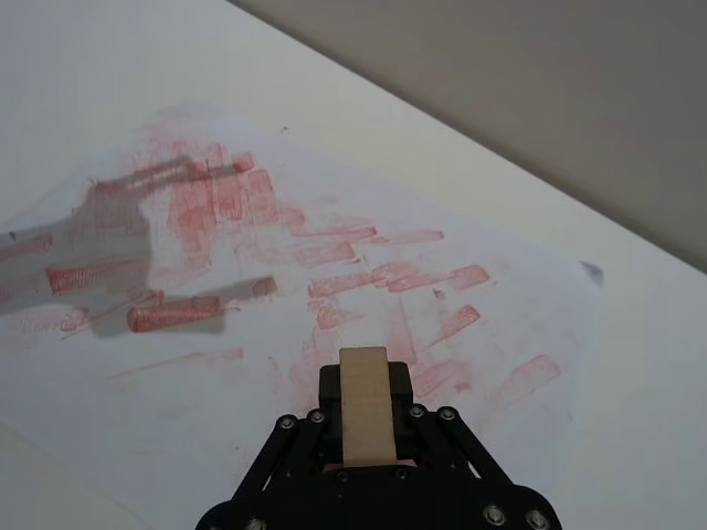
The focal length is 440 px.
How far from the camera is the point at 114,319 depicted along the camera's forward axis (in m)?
0.205

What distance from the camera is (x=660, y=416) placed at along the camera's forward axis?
201 millimetres

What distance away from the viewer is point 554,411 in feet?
0.651

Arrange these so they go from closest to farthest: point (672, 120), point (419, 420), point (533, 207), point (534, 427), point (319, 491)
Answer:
point (319, 491) → point (419, 420) → point (534, 427) → point (672, 120) → point (533, 207)

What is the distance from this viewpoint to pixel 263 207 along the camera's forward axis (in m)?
0.250

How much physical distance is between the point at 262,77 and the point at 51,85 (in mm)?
145

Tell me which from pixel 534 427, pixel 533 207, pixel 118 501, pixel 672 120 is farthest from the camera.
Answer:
pixel 533 207

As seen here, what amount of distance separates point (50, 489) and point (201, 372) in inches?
2.69

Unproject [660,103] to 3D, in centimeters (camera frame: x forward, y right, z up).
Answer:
(21.8, 15.6, 8.2)

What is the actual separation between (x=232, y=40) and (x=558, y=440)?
35.3cm

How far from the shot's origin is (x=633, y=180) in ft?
0.828

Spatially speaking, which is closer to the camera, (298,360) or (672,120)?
(298,360)

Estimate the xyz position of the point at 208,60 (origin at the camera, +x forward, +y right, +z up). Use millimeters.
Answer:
(328, -109, 156)

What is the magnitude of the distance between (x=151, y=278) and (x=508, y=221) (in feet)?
0.660

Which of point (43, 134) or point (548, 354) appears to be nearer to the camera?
point (548, 354)

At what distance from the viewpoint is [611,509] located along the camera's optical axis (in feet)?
0.585

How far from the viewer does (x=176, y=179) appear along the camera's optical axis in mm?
258

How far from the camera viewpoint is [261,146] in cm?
27.9

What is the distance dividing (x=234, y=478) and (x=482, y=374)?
117 mm

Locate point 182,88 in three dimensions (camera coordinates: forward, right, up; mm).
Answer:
(306, -120, 125)

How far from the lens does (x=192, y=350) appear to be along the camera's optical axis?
19.9 centimetres

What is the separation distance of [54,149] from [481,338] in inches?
10.77

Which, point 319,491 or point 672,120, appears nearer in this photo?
point 319,491
